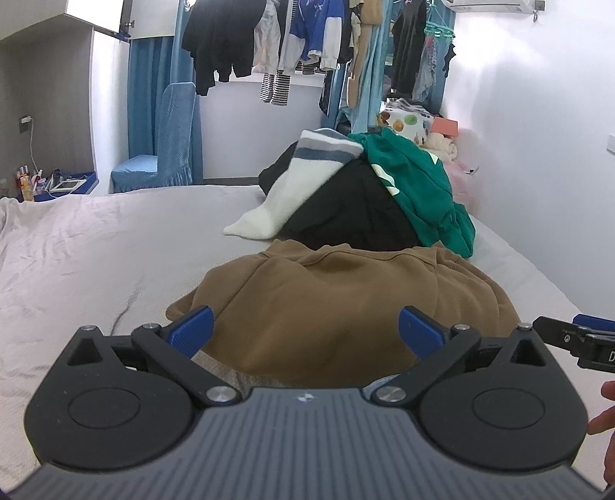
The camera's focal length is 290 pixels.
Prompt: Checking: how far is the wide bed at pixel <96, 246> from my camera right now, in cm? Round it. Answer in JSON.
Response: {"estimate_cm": 62}

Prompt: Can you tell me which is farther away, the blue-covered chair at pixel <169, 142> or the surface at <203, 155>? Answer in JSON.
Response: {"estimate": "surface at <203, 155>"}

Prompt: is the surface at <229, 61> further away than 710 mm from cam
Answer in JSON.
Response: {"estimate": true}

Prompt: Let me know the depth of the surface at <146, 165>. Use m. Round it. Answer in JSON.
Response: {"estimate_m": 1.74}

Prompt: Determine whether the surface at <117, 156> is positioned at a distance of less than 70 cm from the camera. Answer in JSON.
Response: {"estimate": false}

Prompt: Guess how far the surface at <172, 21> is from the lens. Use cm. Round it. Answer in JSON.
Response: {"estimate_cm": 158}

